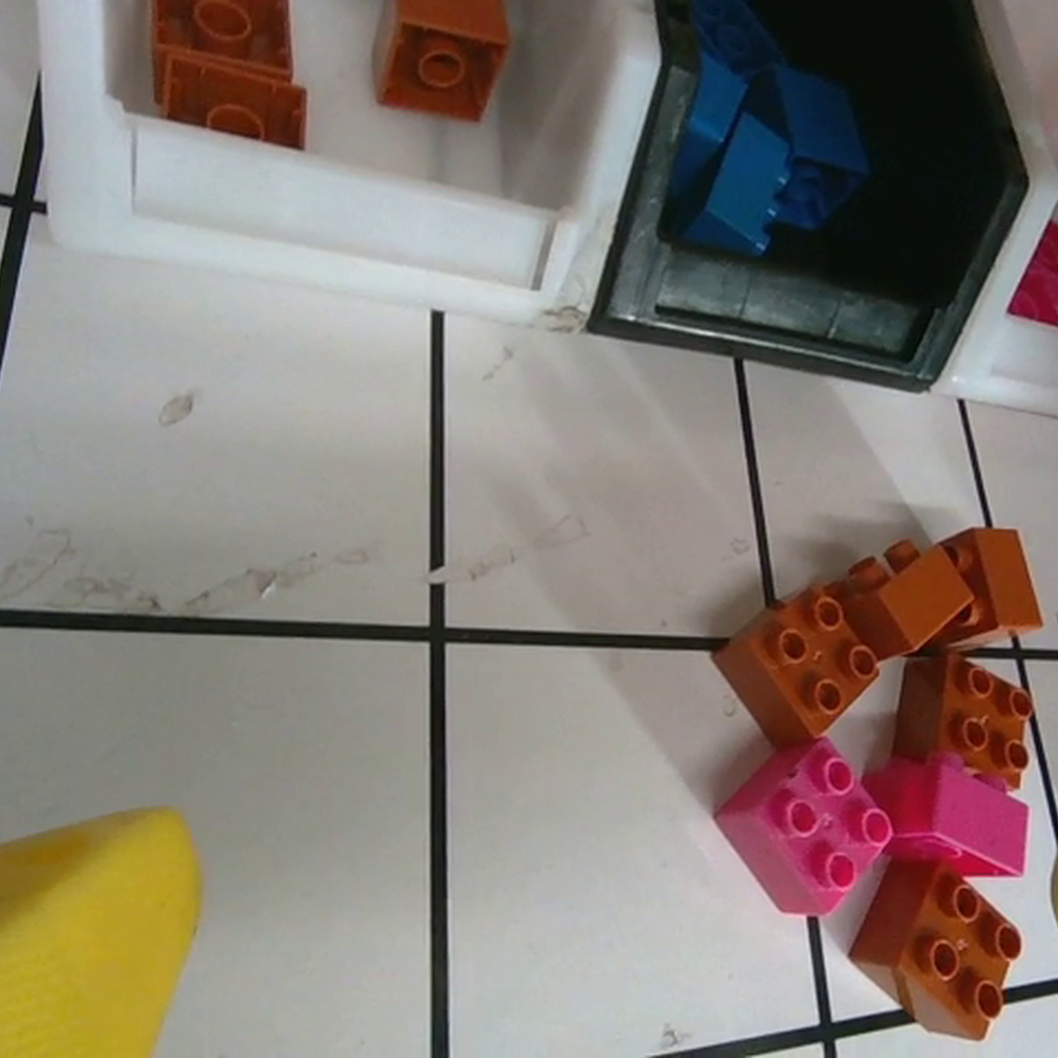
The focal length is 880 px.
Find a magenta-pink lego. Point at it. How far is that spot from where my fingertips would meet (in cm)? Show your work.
Where the fingertips would meet: pixel (623, 851), depth ≈ 9.4 cm
Magenta-pink lego: pixel (803, 825), depth ≈ 21.3 cm
Forward = object depth − fingertip depth = 21.3 − 9.4 = 11.9 cm
Right of the fingertips ≈ 4.6 cm
Down from the fingertips ≈ 3.7 cm
Distance = √(forward² + right² + down²) = √(11.9² + 4.6² + 3.7²) = 13.3 cm
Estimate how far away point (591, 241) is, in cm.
21.4
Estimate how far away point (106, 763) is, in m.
0.174
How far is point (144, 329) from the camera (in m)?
0.207
